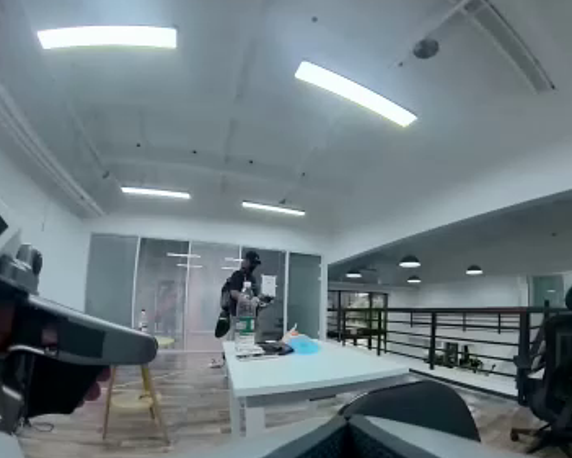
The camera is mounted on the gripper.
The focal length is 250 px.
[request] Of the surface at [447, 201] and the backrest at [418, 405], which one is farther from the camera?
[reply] The surface at [447, 201], by depth.
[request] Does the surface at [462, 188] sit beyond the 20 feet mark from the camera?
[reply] no
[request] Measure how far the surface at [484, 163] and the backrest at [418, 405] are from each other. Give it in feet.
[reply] It's about 11.2 feet.
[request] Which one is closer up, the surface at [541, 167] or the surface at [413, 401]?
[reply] Looks like the surface at [413, 401].
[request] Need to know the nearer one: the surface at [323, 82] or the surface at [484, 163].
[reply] Looks like the surface at [323, 82].
